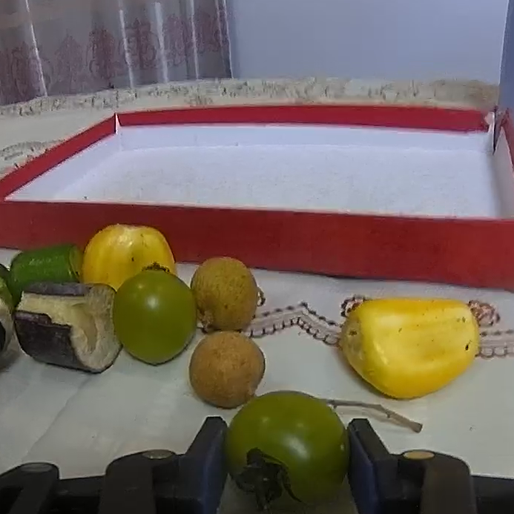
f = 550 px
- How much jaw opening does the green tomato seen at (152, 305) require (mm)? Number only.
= 32
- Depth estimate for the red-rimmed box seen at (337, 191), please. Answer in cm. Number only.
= 34.6
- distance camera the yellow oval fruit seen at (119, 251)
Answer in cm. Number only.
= 22.9
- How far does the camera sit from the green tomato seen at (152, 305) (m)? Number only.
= 0.206
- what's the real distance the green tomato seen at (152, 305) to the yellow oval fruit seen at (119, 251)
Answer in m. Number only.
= 0.038
